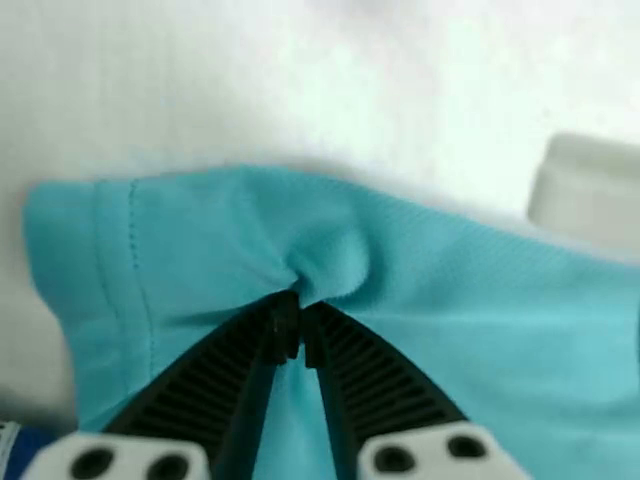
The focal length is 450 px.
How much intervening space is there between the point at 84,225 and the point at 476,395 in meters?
0.13

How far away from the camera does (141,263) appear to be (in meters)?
0.13

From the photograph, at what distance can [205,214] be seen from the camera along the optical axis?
125 millimetres

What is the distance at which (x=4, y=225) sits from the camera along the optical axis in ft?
0.43

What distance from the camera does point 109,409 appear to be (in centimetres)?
13.7

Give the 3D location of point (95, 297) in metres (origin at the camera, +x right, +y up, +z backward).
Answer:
(-0.064, -0.017, -0.130)

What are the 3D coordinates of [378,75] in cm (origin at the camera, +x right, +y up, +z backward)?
(1.7, 4.7, -13.0)

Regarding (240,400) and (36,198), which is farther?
(36,198)

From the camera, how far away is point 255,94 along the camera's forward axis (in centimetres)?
12.7

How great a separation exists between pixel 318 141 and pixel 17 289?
10.0 cm

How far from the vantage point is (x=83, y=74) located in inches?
4.75

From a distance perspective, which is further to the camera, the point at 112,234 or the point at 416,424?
the point at 112,234

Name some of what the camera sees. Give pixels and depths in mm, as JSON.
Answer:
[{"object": "teal shirt", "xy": [450, 300], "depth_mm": 142}]

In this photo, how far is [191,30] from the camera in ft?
0.39

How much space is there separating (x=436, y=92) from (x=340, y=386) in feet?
0.29

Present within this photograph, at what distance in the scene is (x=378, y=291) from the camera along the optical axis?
138mm

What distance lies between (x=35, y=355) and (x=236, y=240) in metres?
0.08
